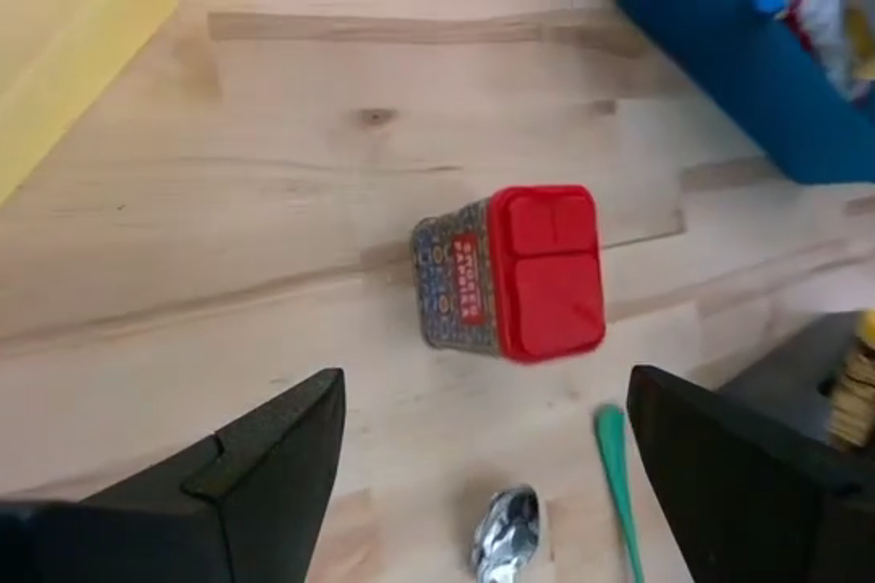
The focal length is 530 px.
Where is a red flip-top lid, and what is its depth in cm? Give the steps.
Location: (540, 216)
Opposite edges: (539, 186), (554, 357)
Size in pixels = √((554 − 539)² + (357 − 186)²) = 172 px
Real size ≈ 6.3 cm
Depth = focal length × real size ÷ size in pixels = 530 × 6.3 ÷ 172 = 19.4 cm
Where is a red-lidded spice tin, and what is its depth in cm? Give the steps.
Location: (504, 253)
Opposite edges: (500, 191), (515, 360)
Size in pixels = √((515 − 500)² + (360 − 191)²) = 170 px
Real size ≈ 6.1 cm
Depth = focal length × real size ÷ size in pixels = 530 × 6.1 ÷ 170 = 19.0 cm
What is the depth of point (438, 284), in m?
0.238
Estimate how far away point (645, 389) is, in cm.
9.9
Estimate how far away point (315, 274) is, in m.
0.238
